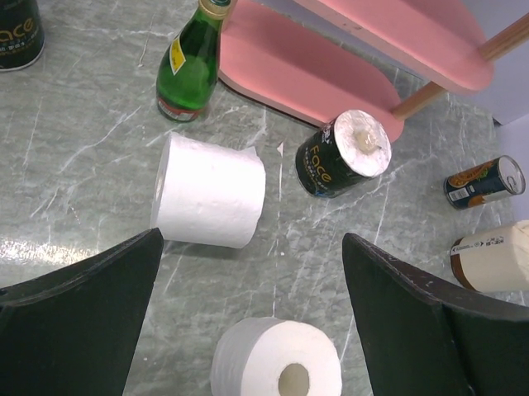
Operator: Along the approach direction, how far is the white roll at pixel 211,202 past the fingertips, in mm? A rough figure will do.
Robot: Estimated 117 millimetres.
Operator: Along the approach direction, how far is the dark-banded roll at pixel 343,156 past the fingertips, in mm? A rough figure will do.
Robot: Estimated 226 millimetres.
Operator: Along the approach direction, how far is the green bottle at pixel 192,69 past the fingertips, in mm? A rough figure will do.
Robot: Estimated 250 millimetres.
Operator: How far are the pincers' tips from the upright roll at pixel 277,372, in mm? A rough figure will do.
Robot: Close to 205 millimetres.
Operator: Which way, and how far, should the hand shift sideways to be centered on the dark-banded roll at pixel 343,156, in mm? A rough figure will do.
Robot: Roughly 105 millimetres right for the dark-banded roll at pixel 343,156.
